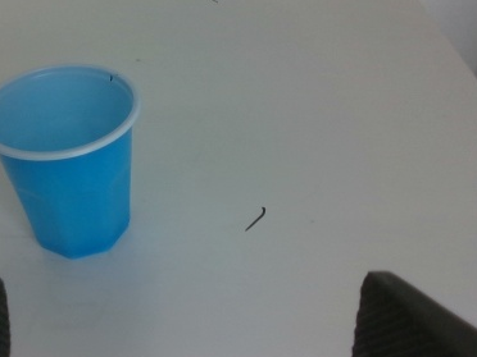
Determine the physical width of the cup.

around 0.061 m

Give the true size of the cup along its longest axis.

around 0.093 m

